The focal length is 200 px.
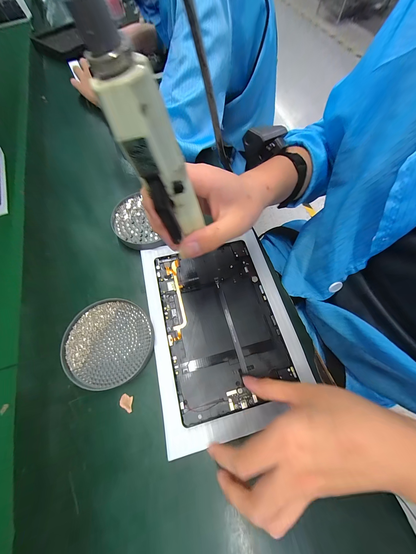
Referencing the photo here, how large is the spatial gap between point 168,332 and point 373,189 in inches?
11.58

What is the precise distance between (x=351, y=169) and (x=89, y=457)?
1.484 feet

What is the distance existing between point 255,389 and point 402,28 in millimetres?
352

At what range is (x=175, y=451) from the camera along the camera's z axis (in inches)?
9.00

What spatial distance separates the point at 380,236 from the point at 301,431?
0.21 metres

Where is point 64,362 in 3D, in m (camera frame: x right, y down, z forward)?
(-0.184, 0.110, 0.261)

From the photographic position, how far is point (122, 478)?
22.4cm

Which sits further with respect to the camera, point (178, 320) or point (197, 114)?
point (197, 114)

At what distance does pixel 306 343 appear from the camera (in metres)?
0.29

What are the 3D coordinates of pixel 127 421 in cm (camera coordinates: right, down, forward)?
(-9.9, 17.6, 24.8)

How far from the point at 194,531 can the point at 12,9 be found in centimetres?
174.7

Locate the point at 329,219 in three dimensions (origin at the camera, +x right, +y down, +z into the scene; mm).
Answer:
(164, -78, 275)

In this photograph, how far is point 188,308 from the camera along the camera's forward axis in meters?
0.30

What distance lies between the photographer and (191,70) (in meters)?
0.33

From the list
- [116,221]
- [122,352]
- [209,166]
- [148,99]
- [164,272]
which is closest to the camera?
[148,99]

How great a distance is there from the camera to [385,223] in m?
0.21

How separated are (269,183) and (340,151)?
0.09 metres

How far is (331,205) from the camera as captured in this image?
279 mm

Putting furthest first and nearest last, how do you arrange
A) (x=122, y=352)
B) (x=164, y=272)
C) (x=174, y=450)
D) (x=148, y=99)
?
(x=164, y=272), (x=122, y=352), (x=174, y=450), (x=148, y=99)

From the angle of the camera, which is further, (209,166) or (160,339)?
(160,339)

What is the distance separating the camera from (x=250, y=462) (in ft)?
0.56

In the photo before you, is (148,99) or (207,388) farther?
(207,388)

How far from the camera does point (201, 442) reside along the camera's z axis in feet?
0.76
